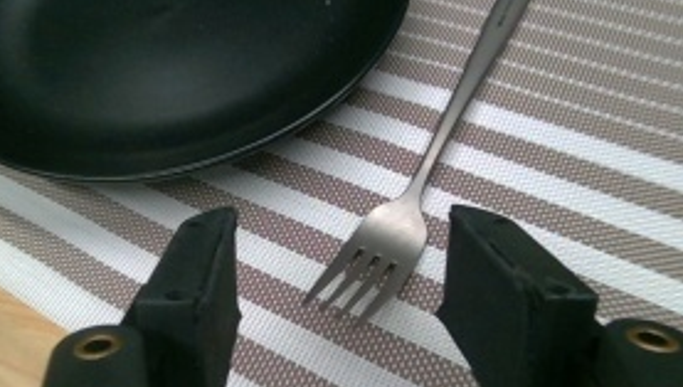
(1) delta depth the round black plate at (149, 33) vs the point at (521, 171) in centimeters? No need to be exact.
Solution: 4
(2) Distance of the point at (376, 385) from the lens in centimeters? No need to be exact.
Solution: 16
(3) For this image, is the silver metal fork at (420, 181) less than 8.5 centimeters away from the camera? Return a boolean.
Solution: false
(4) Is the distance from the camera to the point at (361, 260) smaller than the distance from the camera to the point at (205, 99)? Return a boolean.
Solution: true
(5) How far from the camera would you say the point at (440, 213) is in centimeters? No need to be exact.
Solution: 19
